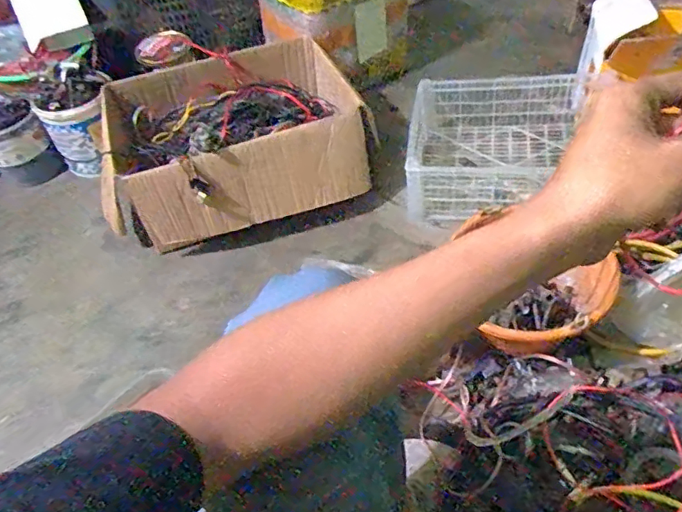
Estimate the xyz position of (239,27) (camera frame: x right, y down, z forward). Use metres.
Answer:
(-0.277, -0.624, 1.442)

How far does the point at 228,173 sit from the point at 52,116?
0.430 meters

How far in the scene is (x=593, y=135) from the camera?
291mm

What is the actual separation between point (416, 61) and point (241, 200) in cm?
75.7

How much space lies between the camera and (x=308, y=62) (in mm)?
1173

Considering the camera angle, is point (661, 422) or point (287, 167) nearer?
point (661, 422)

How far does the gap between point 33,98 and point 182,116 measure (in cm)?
32.2

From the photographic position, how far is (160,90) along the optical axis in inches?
42.98

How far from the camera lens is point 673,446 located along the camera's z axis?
729 mm

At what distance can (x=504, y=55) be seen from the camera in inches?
67.04

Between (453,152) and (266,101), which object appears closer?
(266,101)

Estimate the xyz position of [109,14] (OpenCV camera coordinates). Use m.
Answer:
(-0.544, -0.567, 1.242)

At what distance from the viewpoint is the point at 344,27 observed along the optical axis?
49.86 inches

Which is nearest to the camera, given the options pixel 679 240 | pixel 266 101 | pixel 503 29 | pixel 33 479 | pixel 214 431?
pixel 33 479

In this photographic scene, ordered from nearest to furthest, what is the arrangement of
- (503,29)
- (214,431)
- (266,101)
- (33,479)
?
1. (33,479)
2. (214,431)
3. (266,101)
4. (503,29)

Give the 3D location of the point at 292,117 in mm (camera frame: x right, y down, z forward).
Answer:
(-103, -296, 1132)

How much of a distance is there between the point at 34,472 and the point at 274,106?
939 mm

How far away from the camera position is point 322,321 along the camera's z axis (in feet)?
1.041

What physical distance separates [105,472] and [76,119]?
3.381ft

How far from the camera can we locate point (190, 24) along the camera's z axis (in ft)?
4.474

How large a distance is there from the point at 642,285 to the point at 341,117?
24.62 inches

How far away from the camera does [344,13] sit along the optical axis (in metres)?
1.239

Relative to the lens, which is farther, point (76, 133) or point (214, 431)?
point (76, 133)
